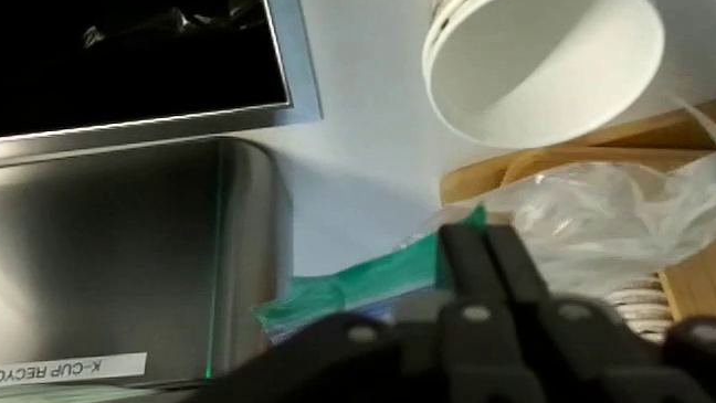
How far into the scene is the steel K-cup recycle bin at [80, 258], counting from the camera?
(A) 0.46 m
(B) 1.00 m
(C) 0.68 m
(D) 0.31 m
(A) 0.46 m
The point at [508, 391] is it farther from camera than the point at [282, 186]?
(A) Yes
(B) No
(B) No
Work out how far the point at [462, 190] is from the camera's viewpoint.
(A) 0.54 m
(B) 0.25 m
(A) 0.54 m
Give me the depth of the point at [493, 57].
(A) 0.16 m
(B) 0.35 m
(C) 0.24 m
(B) 0.35 m
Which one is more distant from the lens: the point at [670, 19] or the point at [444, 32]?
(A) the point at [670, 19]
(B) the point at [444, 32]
(A) the point at [670, 19]
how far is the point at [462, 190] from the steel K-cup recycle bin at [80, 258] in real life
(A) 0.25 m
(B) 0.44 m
(A) 0.25 m
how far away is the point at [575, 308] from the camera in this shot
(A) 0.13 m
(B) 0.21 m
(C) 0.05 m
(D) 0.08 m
(A) 0.13 m
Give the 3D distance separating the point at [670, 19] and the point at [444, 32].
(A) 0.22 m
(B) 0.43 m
(A) 0.22 m
